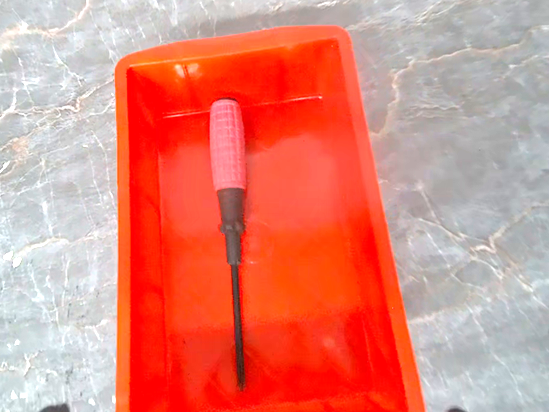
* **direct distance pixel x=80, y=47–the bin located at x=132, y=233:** 0.17 metres.
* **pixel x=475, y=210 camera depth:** 0.26 metres.
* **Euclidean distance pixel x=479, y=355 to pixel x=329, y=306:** 0.09 metres.
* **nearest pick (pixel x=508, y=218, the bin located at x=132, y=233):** The bin located at x=132, y=233.
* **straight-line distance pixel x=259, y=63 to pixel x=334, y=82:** 0.05 metres.
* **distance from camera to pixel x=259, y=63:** 0.23 metres.
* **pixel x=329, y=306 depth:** 0.24 metres.
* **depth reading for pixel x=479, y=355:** 0.24 metres.
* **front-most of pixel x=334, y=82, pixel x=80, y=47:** Pixel x=334, y=82.
